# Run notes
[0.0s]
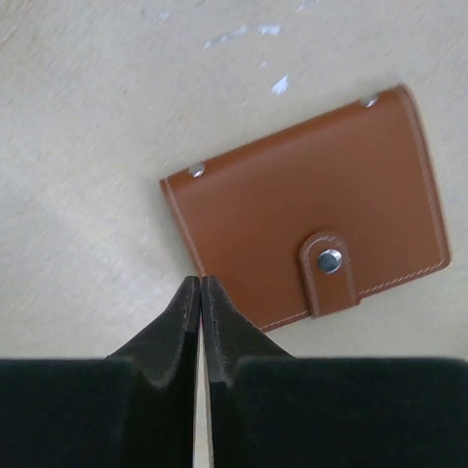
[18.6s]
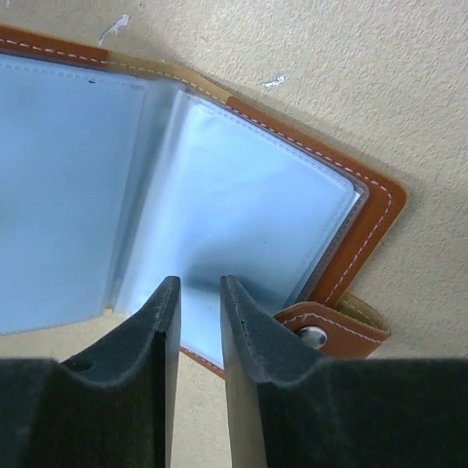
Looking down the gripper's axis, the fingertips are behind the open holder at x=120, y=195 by 20 millimeters.
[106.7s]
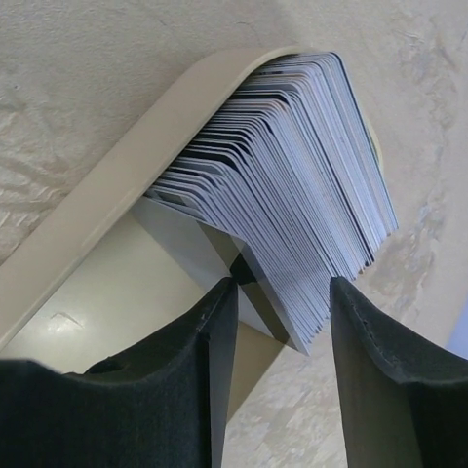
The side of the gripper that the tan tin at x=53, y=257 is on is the left.
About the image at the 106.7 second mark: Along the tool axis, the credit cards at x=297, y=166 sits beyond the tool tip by 23 millimeters.
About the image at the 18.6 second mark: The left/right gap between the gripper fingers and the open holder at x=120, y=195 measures 27 millimeters to the left.
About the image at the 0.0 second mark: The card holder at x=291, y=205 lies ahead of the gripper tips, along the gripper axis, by 37 millimeters.
